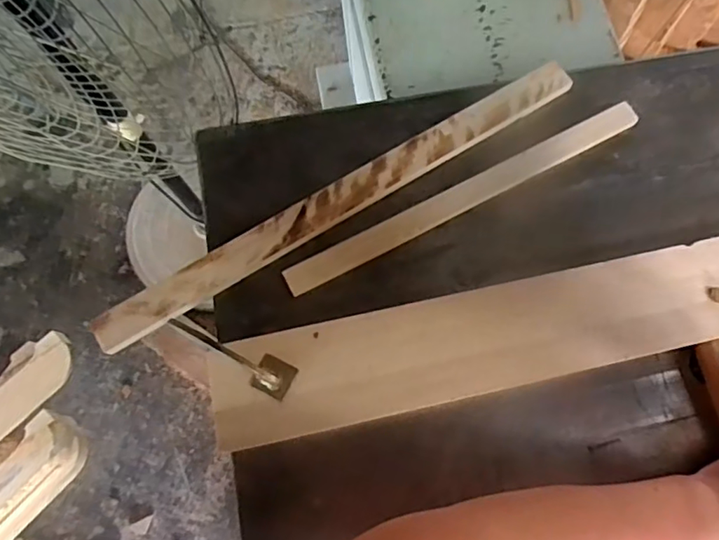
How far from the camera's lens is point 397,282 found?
0.455 meters

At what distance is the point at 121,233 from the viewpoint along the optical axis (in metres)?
1.531

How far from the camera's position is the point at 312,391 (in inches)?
15.99

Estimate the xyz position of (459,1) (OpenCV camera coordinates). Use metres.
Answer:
(0.160, -0.425, 0.845)

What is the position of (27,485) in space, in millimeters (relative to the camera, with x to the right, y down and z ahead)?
(-656, 430, 1103)

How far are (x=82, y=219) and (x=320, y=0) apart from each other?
0.964 metres

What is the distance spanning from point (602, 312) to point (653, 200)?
133 mm

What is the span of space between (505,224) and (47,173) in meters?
1.507

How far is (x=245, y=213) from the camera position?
488 millimetres

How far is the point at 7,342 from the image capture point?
149.1cm

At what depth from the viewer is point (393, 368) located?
0.410 meters

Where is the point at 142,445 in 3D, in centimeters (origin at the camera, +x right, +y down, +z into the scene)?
(-53.4, 43.7, 135.8)

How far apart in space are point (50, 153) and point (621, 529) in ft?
3.077

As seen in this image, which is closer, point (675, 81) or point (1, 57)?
point (675, 81)

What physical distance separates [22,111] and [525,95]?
72.5 centimetres

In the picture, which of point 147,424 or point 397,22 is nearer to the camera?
point 397,22

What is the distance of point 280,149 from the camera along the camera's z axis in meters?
0.501

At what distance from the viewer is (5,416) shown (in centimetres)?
115.5

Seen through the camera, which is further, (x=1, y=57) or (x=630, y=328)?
(x=1, y=57)

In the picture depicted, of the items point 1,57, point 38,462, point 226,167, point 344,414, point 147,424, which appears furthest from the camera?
point 147,424

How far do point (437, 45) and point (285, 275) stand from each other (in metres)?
0.534

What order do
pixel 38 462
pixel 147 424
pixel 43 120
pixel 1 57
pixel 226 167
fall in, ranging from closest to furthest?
1. pixel 226 167
2. pixel 1 57
3. pixel 43 120
4. pixel 38 462
5. pixel 147 424

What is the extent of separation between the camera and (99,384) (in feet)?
4.682
